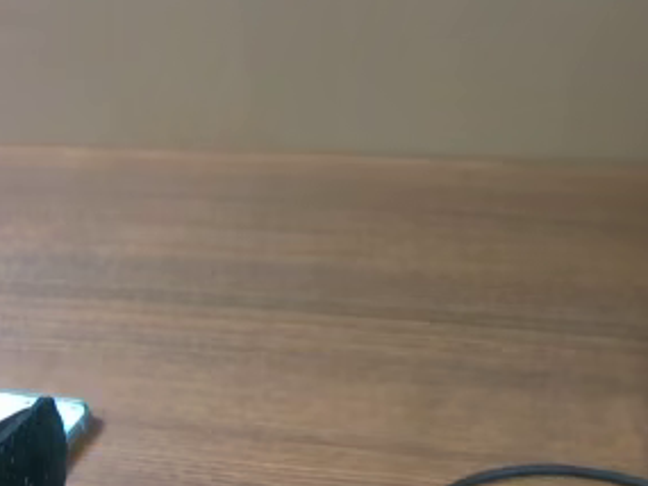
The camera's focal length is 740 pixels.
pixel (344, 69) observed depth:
0.613 meters
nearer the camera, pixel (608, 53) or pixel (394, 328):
pixel (394, 328)
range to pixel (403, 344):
0.414 meters
